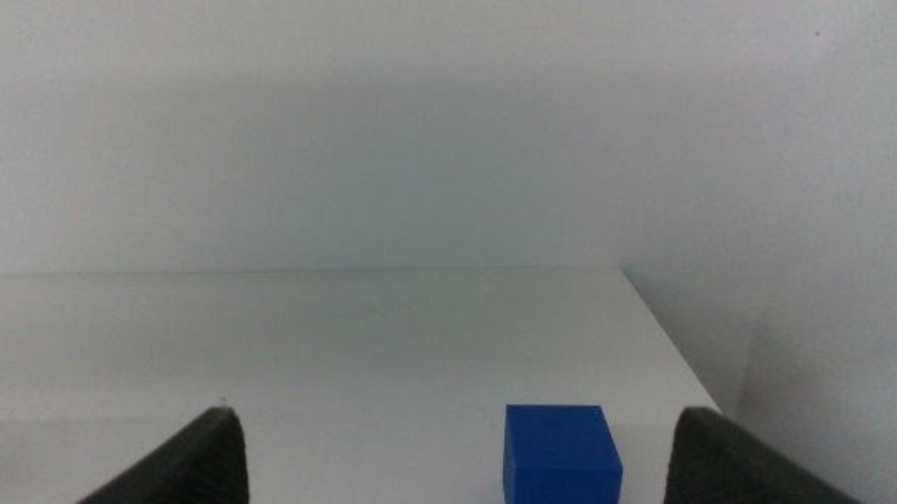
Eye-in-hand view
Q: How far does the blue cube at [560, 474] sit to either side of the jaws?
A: 57 mm to the right.
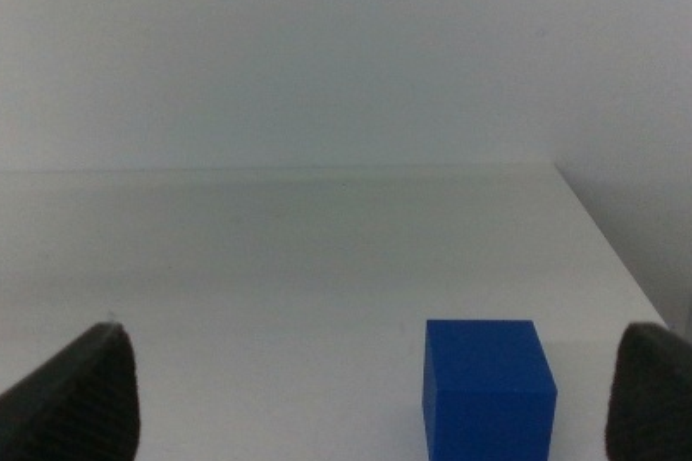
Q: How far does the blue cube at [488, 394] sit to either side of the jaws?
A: 56 mm to the right.
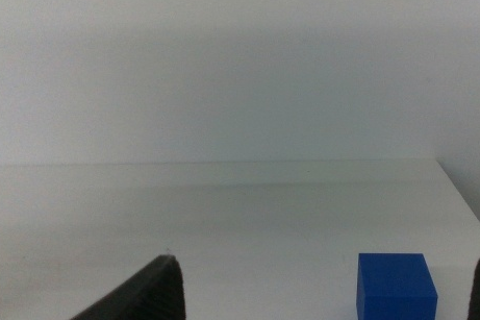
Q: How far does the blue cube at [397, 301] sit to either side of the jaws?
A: 57 mm to the right.
